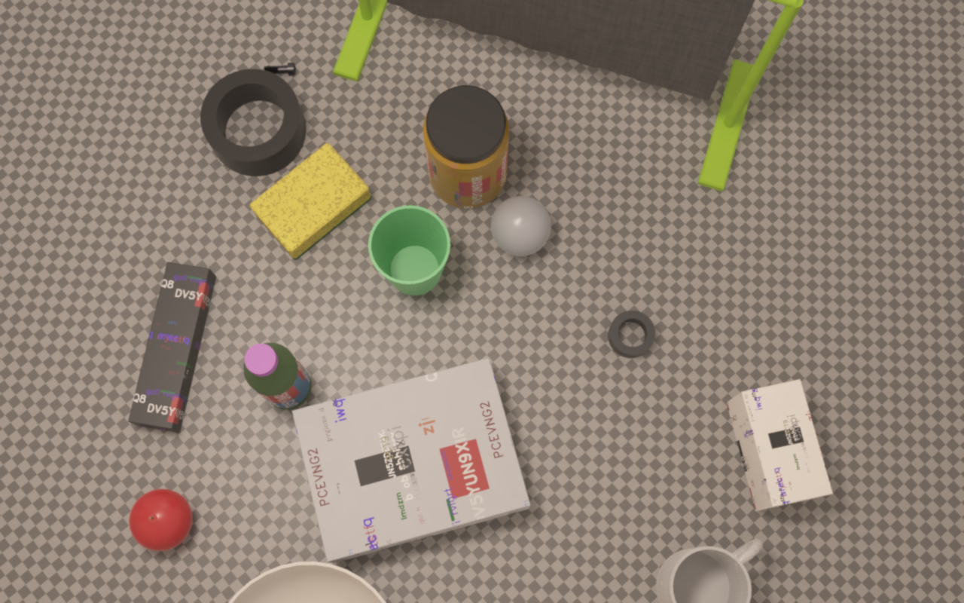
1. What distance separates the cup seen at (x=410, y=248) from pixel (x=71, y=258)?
Approx. 0.38 m
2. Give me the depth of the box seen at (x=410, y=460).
Approx. 1.15 m
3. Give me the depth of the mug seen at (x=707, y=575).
Approx. 1.18 m
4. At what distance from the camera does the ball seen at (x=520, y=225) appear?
Approx. 1.21 m
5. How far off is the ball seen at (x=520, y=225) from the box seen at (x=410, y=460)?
Approx. 0.28 m
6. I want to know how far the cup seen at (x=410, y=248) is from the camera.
Approx. 1.27 m
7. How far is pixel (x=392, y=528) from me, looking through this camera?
Approx. 1.14 m
